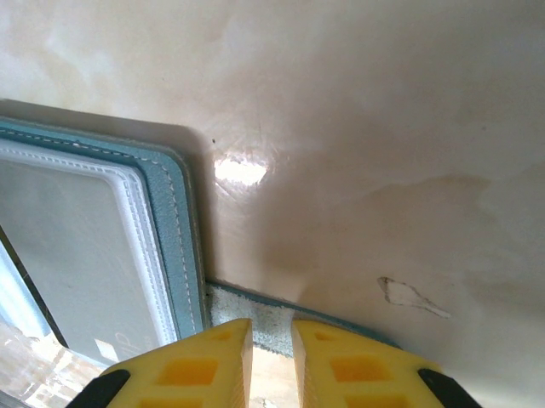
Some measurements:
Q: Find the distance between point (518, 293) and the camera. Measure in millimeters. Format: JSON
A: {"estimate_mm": 63}
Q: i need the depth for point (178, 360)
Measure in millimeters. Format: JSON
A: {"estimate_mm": 69}
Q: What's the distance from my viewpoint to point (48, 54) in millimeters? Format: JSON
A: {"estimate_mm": 73}
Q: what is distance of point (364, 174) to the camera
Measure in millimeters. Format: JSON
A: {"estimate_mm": 62}
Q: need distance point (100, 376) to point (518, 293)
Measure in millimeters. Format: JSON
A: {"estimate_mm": 80}
